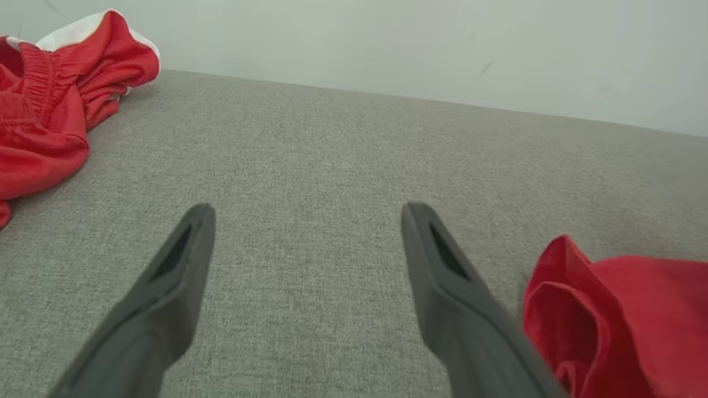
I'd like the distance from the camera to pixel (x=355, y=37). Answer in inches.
22.6
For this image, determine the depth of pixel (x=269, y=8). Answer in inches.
21.3
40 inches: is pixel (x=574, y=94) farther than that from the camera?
no
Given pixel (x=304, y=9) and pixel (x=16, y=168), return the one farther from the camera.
pixel (x=304, y=9)
